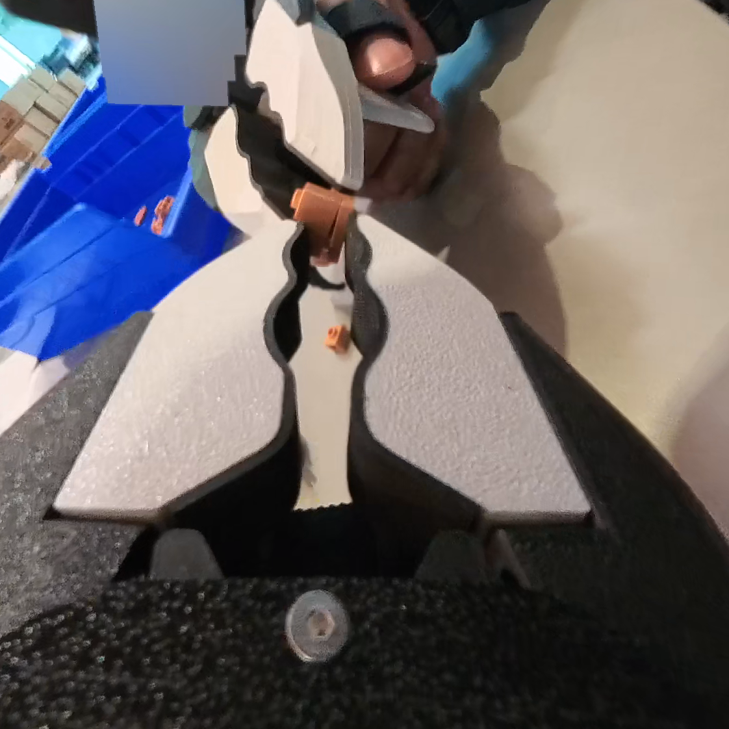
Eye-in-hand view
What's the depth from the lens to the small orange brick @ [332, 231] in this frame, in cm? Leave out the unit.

13.0

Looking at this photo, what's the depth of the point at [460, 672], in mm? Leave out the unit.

53

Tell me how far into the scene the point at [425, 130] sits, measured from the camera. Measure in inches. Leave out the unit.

6.6

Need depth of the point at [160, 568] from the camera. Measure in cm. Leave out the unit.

6.0

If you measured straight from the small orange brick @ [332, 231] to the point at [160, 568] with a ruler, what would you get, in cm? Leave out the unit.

9.1

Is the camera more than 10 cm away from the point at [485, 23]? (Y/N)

Y

